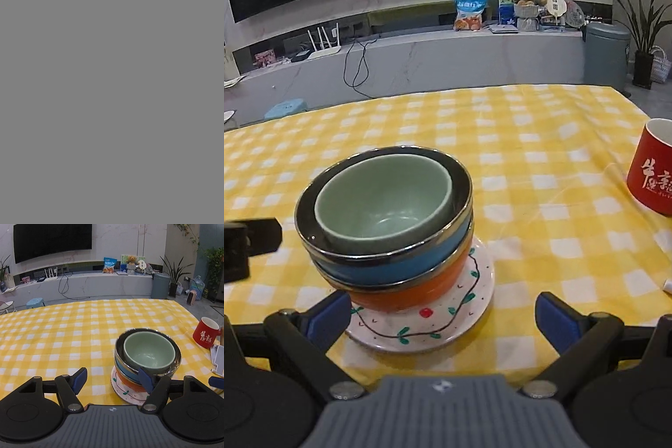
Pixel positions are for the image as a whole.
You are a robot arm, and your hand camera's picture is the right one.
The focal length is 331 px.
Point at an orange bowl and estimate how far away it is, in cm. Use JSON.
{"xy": [414, 295], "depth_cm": 21.8}
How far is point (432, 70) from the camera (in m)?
1.751
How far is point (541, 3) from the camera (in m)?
1.611
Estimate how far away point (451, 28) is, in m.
1.792
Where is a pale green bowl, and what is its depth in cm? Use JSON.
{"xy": [384, 200], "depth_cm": 26.0}
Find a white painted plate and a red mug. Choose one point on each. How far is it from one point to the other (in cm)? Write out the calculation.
White painted plate: at (449, 317), depth: about 26.7 cm
Red mug: at (667, 167), depth: about 30.3 cm
Offset across the image: about 28.0 cm
Depth offset = 30.3 - 26.7 = 3.6 cm
Distance = sqrt(offset across the image^2 + depth offset^2) = sqrt(28.0^2 + 3.6^2) = 28.2 cm
